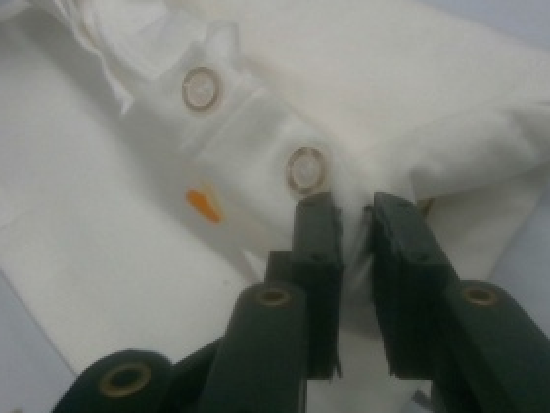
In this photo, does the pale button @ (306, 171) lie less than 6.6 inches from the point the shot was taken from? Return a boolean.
true

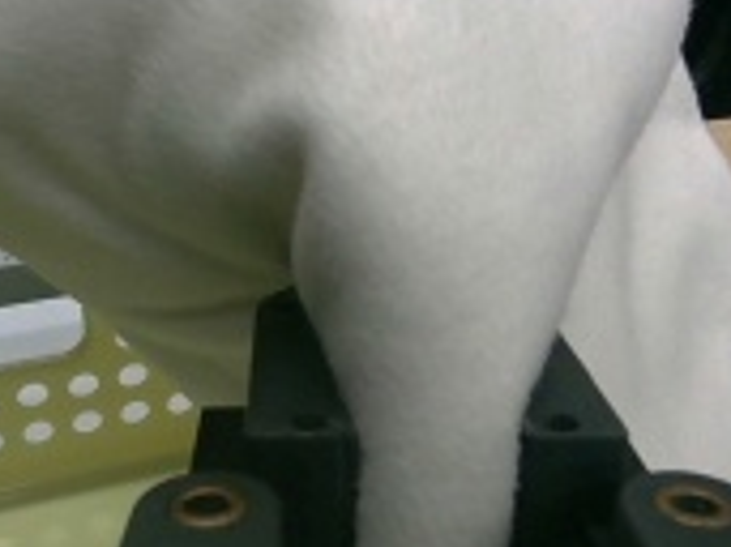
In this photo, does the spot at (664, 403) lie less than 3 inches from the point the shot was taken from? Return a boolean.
false

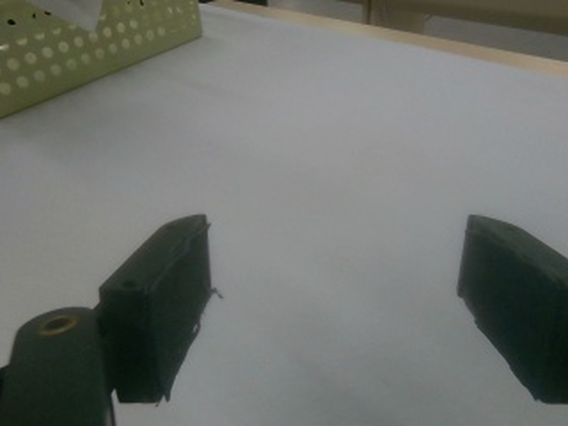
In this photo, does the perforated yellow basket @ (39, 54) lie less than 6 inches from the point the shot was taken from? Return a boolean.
false

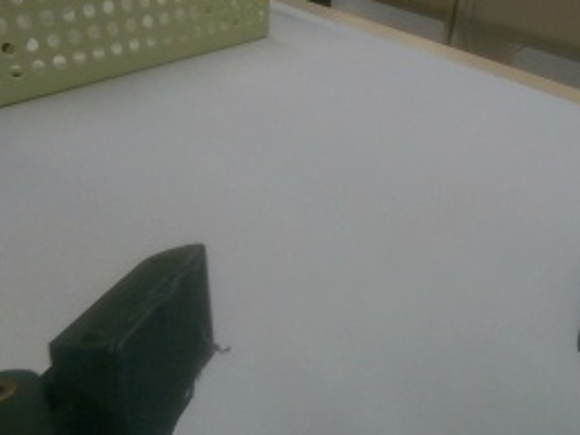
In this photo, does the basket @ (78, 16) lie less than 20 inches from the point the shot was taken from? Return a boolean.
true

